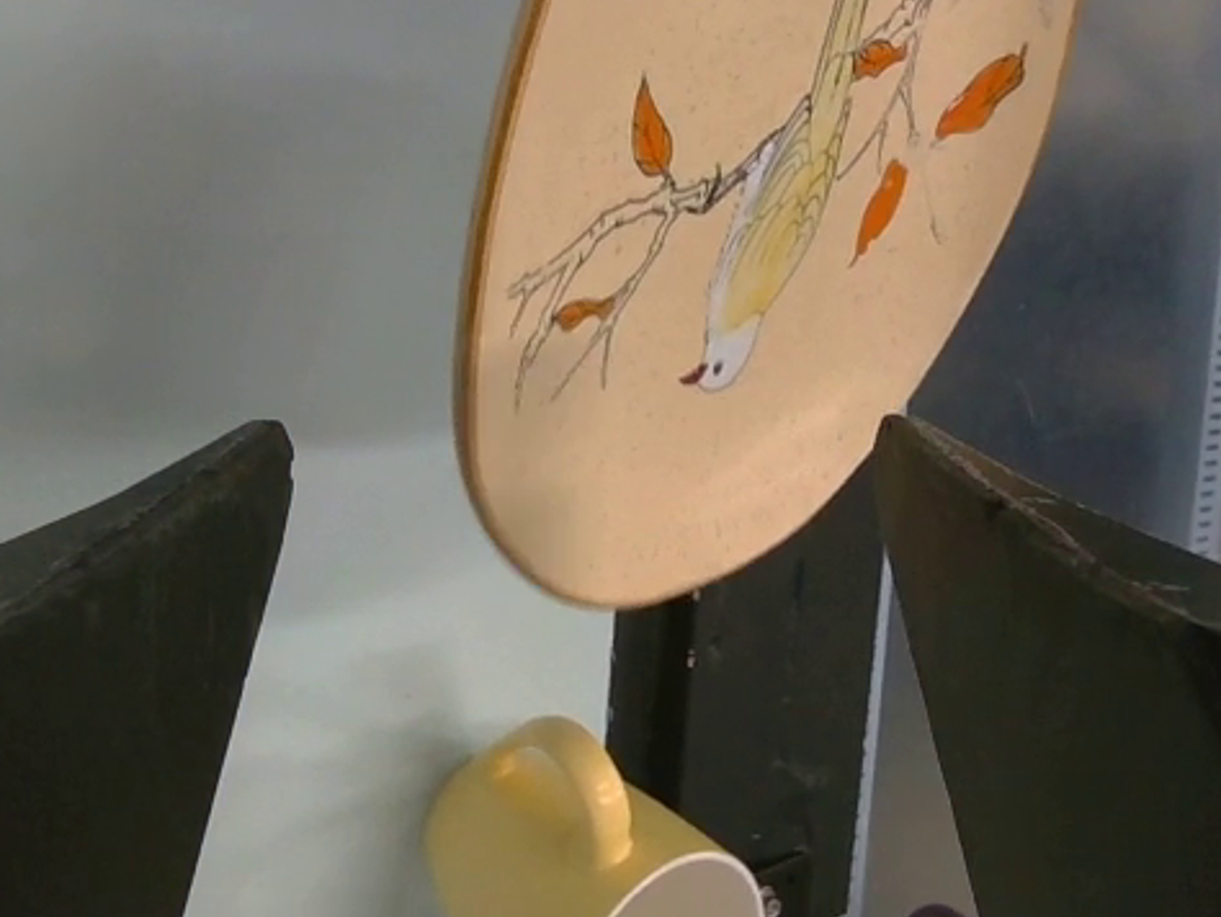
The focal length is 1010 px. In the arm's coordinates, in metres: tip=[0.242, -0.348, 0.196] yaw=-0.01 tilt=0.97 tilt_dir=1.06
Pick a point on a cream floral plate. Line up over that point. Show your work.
Cream floral plate: pixel (784, 70)
Where the gripper would land: (502, 423)
Offset right in the picture ≈ 0.066 m
Offset up in the picture ≈ 0.065 m
Picture right, in the arm's axes = (cos(yaw), sin(yaw)) = (cos(-0.01), sin(-0.01)) = (1.000, -0.010)
Picture up, in the arm's axes = (-sin(yaw), cos(yaw)) = (0.010, 1.000)
Move = offset right × picture right + offset up × picture up = 0.066 × (1.000, -0.010) + 0.065 × (0.010, 1.000) = (0.067, 0.064) m
Target = tip + move = (0.242, -0.348) + (0.067, 0.064) = (0.309, -0.284) m
Length of the move = √(0.067² + 0.064²) = 0.093 m
Lined up to begin with (within 0.02 m)? 0.093 ≥ 0.02, so no
